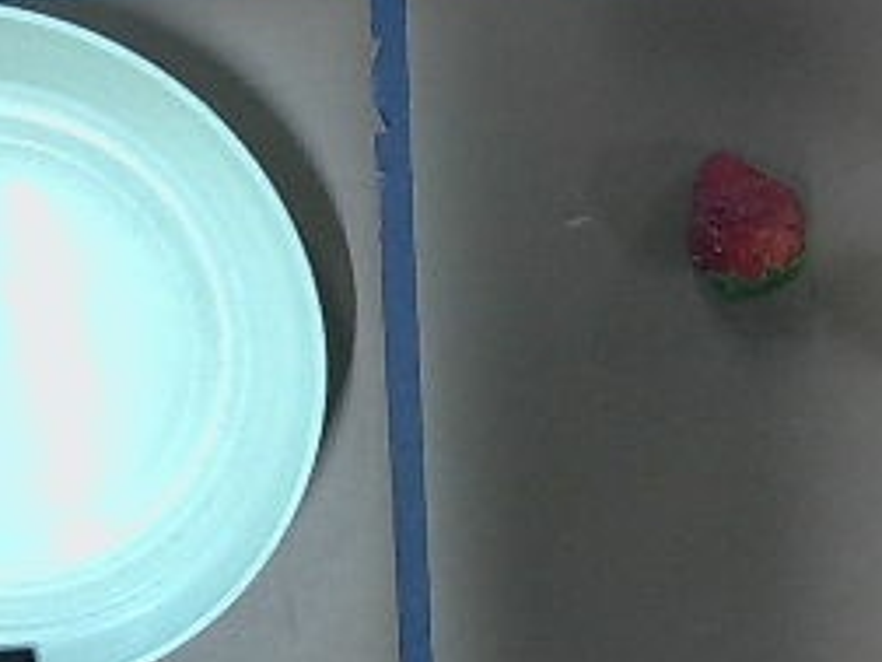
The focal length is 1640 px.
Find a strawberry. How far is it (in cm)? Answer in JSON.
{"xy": [747, 218], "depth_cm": 43.2}
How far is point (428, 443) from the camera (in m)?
0.474
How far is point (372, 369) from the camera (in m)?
0.469
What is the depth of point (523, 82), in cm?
45.0
